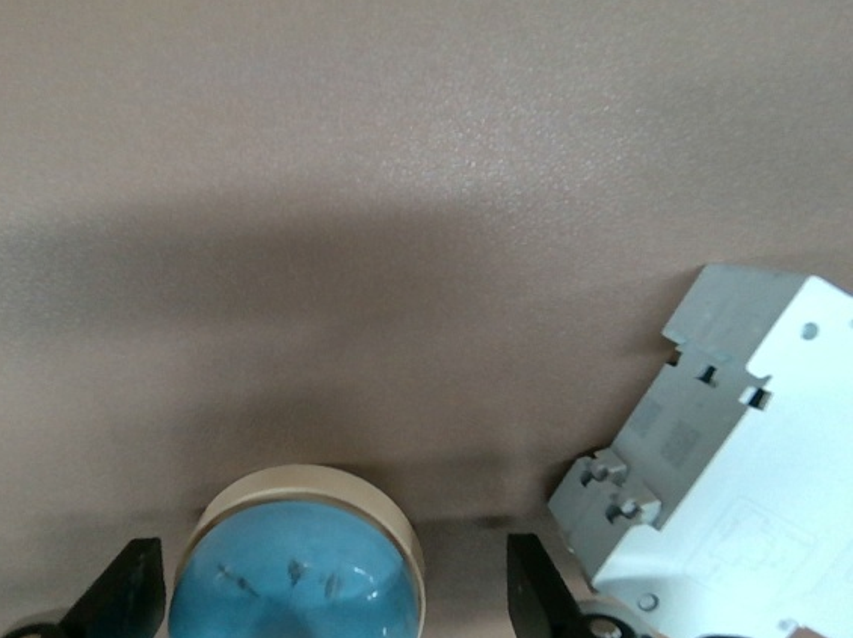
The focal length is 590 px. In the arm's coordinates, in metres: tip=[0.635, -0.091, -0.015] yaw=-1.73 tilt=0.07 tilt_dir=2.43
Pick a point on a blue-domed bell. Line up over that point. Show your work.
Blue-domed bell: at (298, 604)
Where the gripper would land: (334, 546)
Offset right in the picture ≈ -0.004 m
Offset up in the picture ≈ 0.013 m (as if seen from straight overhead; perspective puts the point's pixel below the landing spot)
Picture right, in the arm's axes = (cos(yaw), sin(yaw)) = (cos(-1.73), sin(-1.73)) = (-0.159, -0.987)
Picture up, in the arm's axes = (-sin(yaw), cos(yaw)) = (0.987, -0.159)
Move = offset right × picture right + offset up × picture up = -0.004 × (-0.159, -0.987) + 0.013 × (0.987, -0.159) = (0.013, 0.002) m
New position = tip + move = (0.635, -0.091) + (0.013, 0.002) = (0.648, -0.089) m
Distance to move = √(0.013² + 0.002²) = 0.013 m
Lined up to begin with (within 0.02 m)? 0.013 < 0.02, so yes
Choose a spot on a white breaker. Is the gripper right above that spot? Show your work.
White breaker: at (731, 453)
Where the gripper would land: (334, 546)
Offset right in the picture ≈ 0.081 m
Offset up in the picture ≈ 0.044 m
Picture right, in the arm's axes = (cos(yaw), sin(yaw)) = (cos(-1.73), sin(-1.73)) = (-0.159, -0.987)
Picture up, in the arm's axes = (-sin(yaw), cos(yaw)) = (0.987, -0.159)
Move = offset right × picture right + offset up × picture up = 0.081 × (-0.159, -0.987) + 0.044 × (0.987, -0.159) = (0.031, -0.087) m
New position = tip + move = (0.635, -0.091) + (0.031, -0.087) = (0.666, -0.178) m
Distance to move = √(0.031² + (-0.087)²) = 0.092 m
Lined up (within 0.02 m)? 0.092 ≥ 0.02, so no
